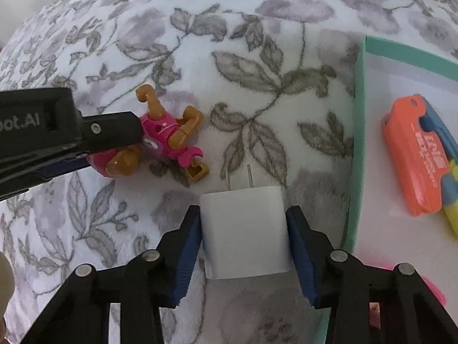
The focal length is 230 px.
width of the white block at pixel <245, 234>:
4.1cm
